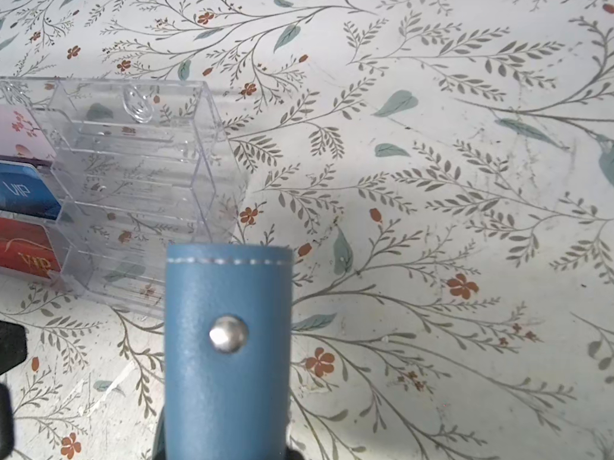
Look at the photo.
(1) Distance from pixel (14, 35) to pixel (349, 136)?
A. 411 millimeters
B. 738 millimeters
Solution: A
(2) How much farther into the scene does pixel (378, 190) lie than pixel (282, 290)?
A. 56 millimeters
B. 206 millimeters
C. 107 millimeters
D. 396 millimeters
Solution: B
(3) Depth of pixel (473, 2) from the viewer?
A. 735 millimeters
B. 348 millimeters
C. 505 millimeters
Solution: B
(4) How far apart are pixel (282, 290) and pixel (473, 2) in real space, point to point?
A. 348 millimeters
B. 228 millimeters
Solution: A
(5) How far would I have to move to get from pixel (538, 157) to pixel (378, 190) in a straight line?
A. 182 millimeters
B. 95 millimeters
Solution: B
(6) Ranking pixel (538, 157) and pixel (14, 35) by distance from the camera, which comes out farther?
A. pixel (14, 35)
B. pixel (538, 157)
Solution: A
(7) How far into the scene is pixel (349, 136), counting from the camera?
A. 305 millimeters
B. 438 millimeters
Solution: A
